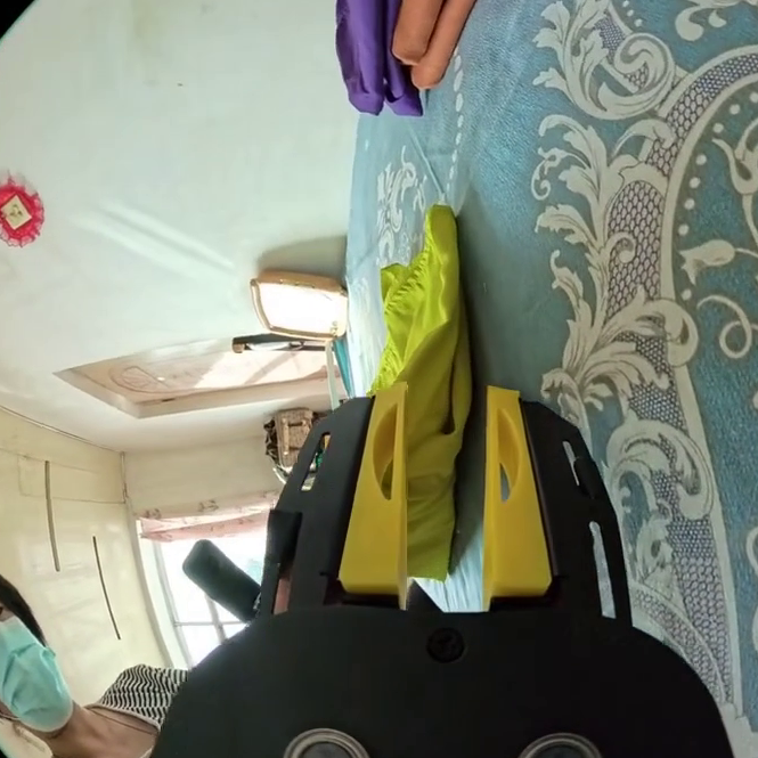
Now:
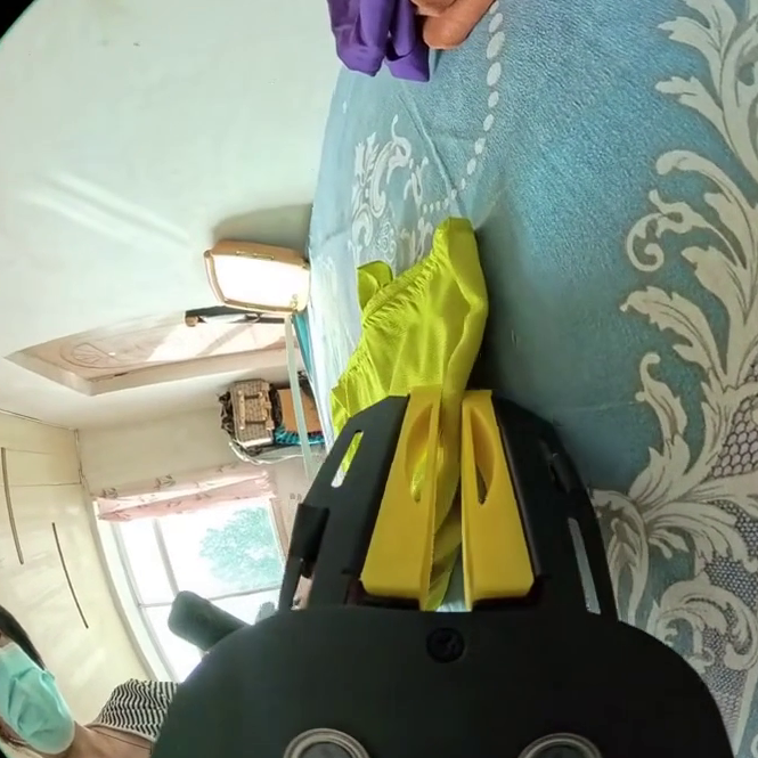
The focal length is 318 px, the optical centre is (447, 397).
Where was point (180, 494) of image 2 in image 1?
[223, 518]
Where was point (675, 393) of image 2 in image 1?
[572, 270]
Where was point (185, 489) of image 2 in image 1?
[228, 513]
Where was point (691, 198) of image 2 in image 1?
[557, 143]
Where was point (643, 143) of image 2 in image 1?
[531, 121]
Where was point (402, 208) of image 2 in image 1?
[413, 218]
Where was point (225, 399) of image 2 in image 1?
[269, 427]
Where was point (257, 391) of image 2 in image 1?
[300, 419]
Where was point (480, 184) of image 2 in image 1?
[456, 183]
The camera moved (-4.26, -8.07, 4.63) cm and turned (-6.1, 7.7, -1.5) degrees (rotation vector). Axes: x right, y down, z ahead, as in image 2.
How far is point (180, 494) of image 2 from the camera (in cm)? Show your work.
In image 1: (223, 518)
Lens distortion: too large to triangulate
Depth ≈ 295.2 cm
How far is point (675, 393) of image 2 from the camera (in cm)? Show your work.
In image 1: (572, 270)
Lens distortion: too large to triangulate
Depth ≈ 10.8 cm
